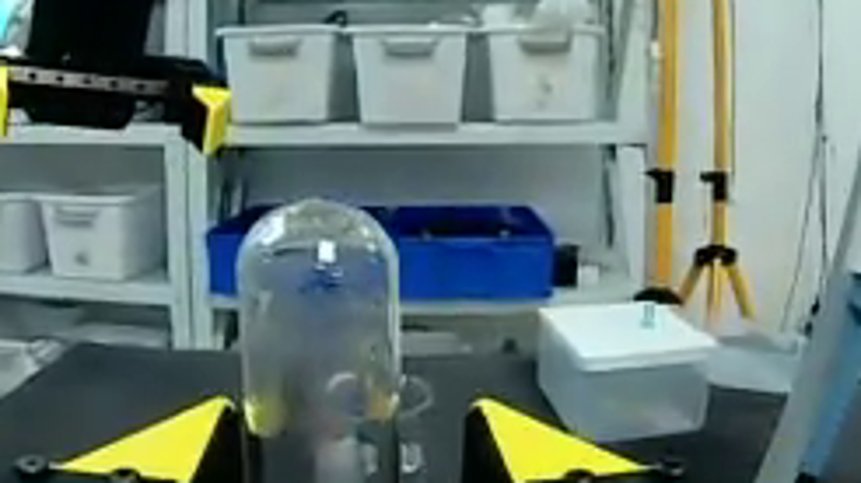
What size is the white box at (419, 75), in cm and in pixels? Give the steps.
Physical size ≈ 24.5 cm
Endpoints: (358, 75), (463, 75)
Apparent size = 463 − 358 = 105 px
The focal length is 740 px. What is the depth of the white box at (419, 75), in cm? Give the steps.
Depth = focal length × physical size / apparent size = 740 × 24.5 / 105 = 172.7 cm
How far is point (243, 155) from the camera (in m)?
2.331
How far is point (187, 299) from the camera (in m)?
1.836
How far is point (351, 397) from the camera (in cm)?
10.3
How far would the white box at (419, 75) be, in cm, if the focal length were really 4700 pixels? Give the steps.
Depth = focal length × physical size / apparent size = 4700 × 24.5 / 105 = 1096.7 cm
